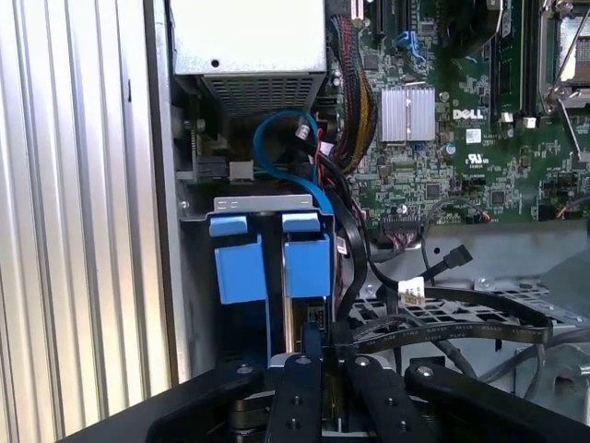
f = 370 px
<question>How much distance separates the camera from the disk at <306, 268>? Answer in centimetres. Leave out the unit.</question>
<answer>16.7</answer>
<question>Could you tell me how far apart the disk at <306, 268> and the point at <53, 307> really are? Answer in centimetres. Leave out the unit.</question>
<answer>26.6</answer>
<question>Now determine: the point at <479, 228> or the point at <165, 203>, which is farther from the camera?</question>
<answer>point at <479, 228></answer>
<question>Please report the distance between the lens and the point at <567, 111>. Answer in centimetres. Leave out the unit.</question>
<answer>30.6</answer>
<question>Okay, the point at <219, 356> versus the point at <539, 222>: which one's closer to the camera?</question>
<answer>point at <219, 356></answer>
